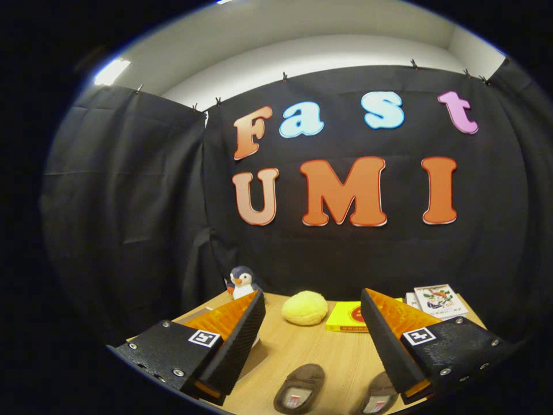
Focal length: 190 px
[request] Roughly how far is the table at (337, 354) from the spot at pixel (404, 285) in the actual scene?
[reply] ~47.9 cm
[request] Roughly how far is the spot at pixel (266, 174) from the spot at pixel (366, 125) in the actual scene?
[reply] ~55.5 cm
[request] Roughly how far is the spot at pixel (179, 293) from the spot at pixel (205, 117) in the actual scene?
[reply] ~150.2 cm
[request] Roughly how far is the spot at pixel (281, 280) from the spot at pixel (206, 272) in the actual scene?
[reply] ~53.6 cm
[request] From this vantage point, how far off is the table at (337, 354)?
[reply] ~37.2 cm
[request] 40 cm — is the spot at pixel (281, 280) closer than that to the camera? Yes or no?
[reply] no
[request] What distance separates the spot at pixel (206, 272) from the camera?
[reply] ~114.1 cm
